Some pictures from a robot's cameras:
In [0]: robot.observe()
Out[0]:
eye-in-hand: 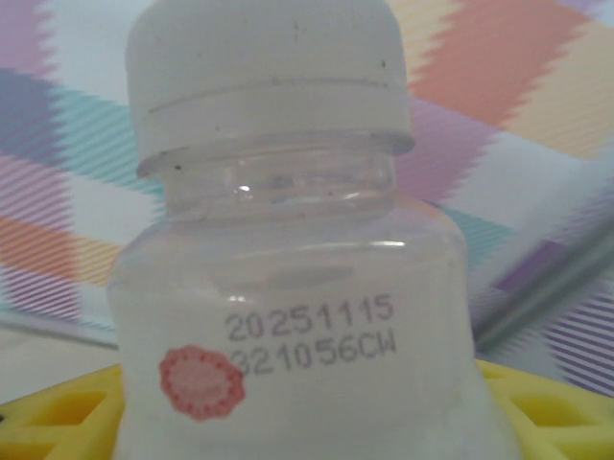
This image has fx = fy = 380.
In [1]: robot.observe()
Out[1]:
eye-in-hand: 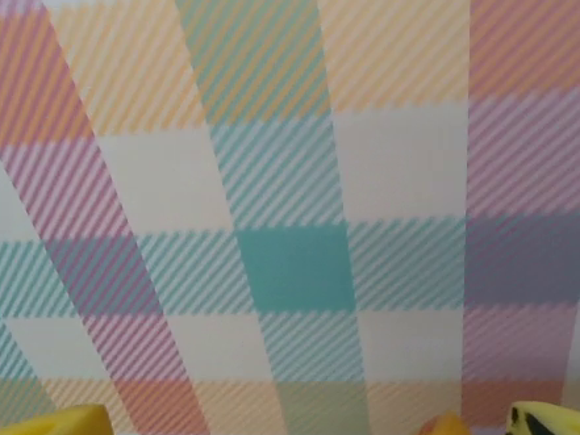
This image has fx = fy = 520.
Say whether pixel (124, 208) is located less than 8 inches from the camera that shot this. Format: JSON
{"result": false}
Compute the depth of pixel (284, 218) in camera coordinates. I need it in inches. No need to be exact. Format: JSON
{"result_in": 16}
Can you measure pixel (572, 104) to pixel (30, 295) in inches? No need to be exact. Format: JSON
{"result_in": 18}
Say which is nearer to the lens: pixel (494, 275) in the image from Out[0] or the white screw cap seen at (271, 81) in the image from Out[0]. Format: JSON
{"result": "white screw cap seen at (271, 81) in the image from Out[0]"}
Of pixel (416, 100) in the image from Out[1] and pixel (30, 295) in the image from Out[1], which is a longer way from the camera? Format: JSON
{"result": "pixel (30, 295) in the image from Out[1]"}
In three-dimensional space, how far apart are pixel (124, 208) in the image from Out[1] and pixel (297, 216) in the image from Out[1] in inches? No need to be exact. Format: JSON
{"result_in": 5}
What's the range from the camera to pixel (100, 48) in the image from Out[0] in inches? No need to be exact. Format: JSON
{"result_in": 11}
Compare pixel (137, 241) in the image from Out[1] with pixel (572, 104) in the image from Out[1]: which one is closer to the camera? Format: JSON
{"result": "pixel (572, 104) in the image from Out[1]"}
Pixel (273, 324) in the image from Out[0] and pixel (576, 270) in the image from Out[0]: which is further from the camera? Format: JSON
{"result": "pixel (576, 270) in the image from Out[0]"}
